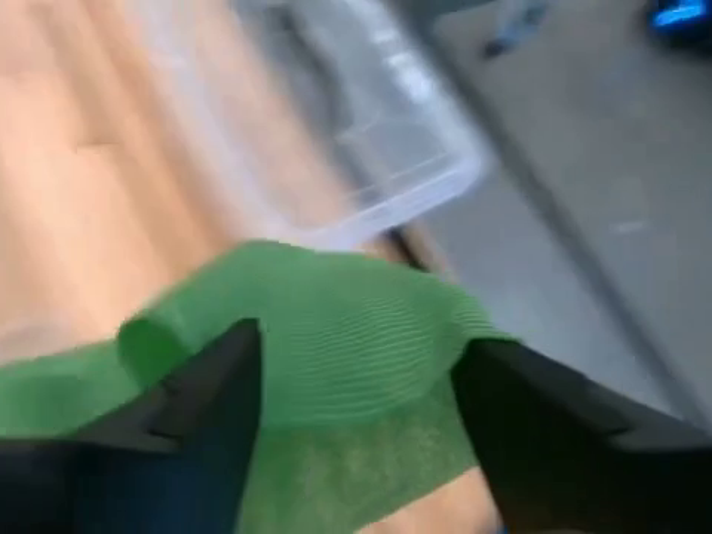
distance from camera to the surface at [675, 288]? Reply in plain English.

1.797 meters.

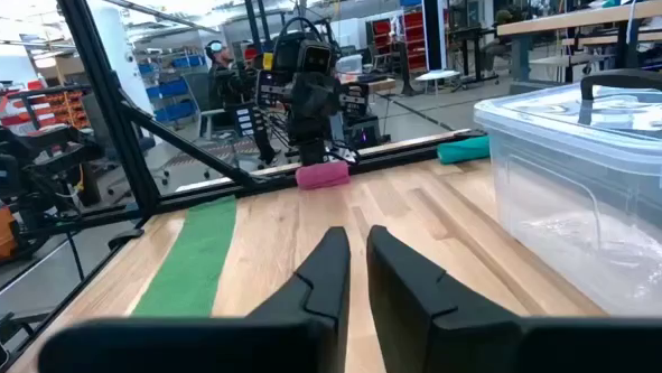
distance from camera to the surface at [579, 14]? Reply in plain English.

1.352 meters.

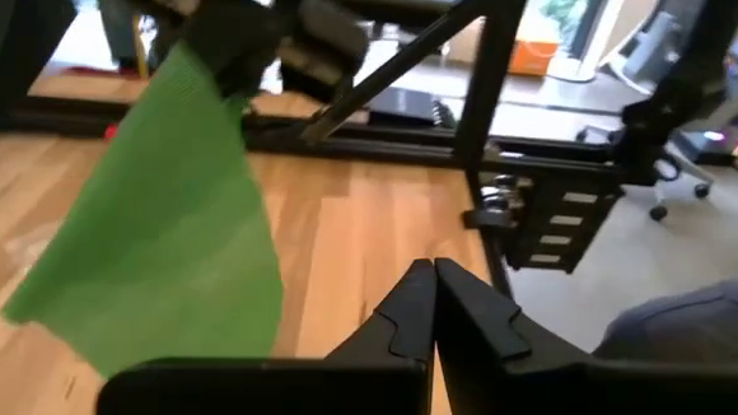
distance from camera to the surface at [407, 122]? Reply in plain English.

0.615 meters.

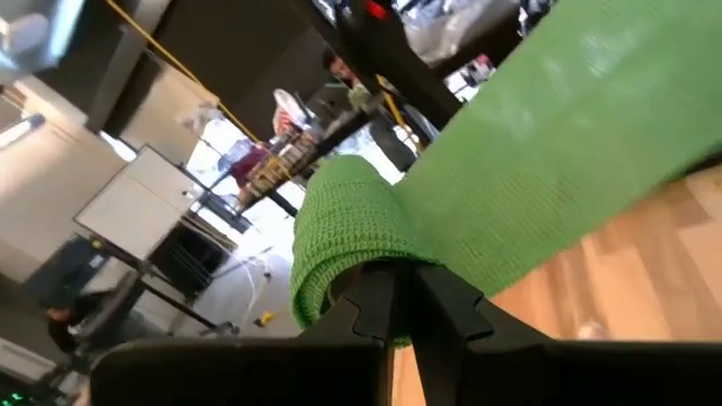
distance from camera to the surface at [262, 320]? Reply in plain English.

3.076 meters.

